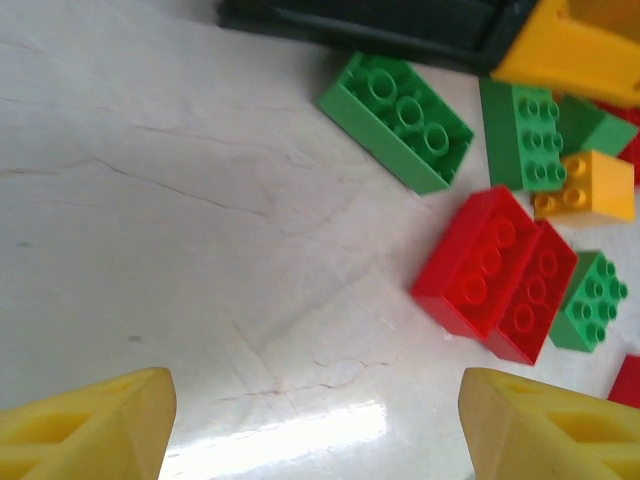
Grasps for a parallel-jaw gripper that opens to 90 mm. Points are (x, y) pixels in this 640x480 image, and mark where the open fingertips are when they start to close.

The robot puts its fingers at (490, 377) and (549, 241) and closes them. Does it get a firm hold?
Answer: Yes

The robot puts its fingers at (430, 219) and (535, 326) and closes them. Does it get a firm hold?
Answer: Yes

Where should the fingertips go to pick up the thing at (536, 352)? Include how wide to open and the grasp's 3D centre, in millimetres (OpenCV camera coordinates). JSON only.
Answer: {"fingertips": [[428, 349], [476, 174]], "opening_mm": 89, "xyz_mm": [65, 7, 183]}

